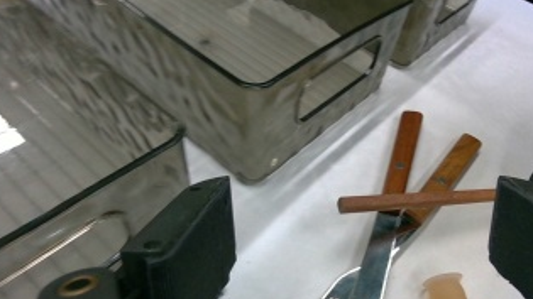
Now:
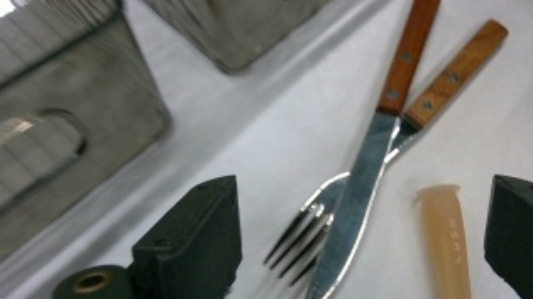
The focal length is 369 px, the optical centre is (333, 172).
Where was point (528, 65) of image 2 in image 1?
[503, 168]
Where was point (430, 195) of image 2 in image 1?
[436, 283]
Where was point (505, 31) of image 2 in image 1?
[478, 142]
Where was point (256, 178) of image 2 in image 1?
[274, 275]
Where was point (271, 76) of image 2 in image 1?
[284, 186]
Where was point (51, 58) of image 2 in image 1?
[128, 168]
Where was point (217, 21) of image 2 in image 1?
[244, 140]
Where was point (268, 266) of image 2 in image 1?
out of view
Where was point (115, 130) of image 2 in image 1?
hidden
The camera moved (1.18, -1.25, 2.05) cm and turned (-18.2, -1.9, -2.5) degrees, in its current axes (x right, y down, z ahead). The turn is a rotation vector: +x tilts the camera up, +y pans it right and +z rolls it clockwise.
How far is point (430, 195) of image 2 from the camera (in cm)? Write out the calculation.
Same point in image 1: (436, 283)
Lens distortion: small
Without the rotation = (436, 283) rotated by (18.2, 1.9, 2.5) degrees = (442, 168)
Disparity in y = 168 - 195 = -27 px
Pixels from centre = 168 - 172 = -4 px
Depth = (focal length * move down - pixels from centre * move ahead) / disparity = (369 * (-1.25) - (-4) * 2.05) / (-27) = (-461.25 - (-8.2)) / (-27) = -453.05 / (-27) = 16.8 cm
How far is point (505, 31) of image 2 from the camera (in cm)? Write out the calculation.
Same point in image 1: (478, 142)
Lens distortion: small
Without the rotation = (478, 142) rotated by (18.2, 1.9, 2.5) degrees = (509, 23)
Disparity in y = 23 - 31 = -8 px, too small to triangulate
Estimated depth ≈ 22.5 cm
